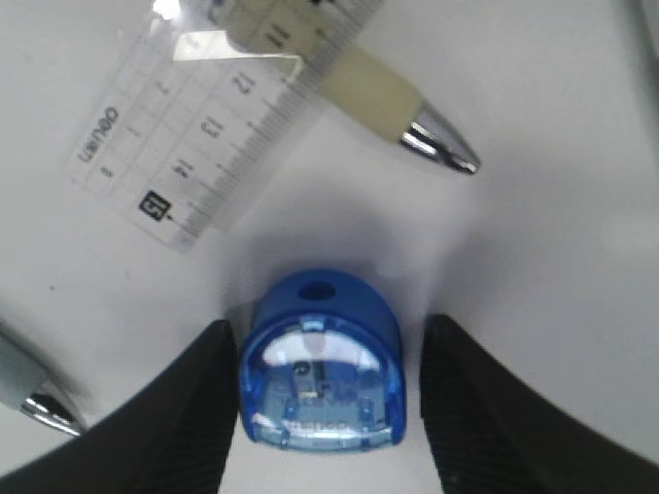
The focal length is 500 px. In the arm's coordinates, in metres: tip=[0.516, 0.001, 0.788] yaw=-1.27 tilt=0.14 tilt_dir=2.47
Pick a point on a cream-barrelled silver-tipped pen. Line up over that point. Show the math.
Cream-barrelled silver-tipped pen: pixel (396, 108)
Spot straight below the gripper: (326, 333)
Offset right in the picture ≈ 0.012 m
Offset up in the picture ≈ 0.057 m
Picture right, in the arm's axes = (cos(yaw), sin(yaw)) = (cos(-1.27), sin(-1.27)) = (0.296, -0.955)
Picture up, in the arm's axes = (-sin(yaw), cos(yaw)) = (0.955, 0.296)
Move = offset right × picture right + offset up × picture up = 0.012 × (0.296, -0.955) + 0.057 × (0.955, 0.296) = (0.058, 0.005) m
Target = tip + move = (0.516, 0.001) + (0.058, 0.005) = (0.574, 0.006) m
Length of the move = √(0.058² + 0.005²) = 0.058 m
Lined up already (within 0.02 m)? 0.058 ≥ 0.02, so no
